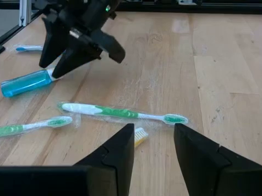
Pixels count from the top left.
How far forward along the tool axis does the green toothbrush @ (125, 113) sit relative to the gripper's fingertips in cm? A rough figure will do. Approximately 12 cm
Should the hand be moved left or right to match up with the green toothbrush @ (125, 113)? Left
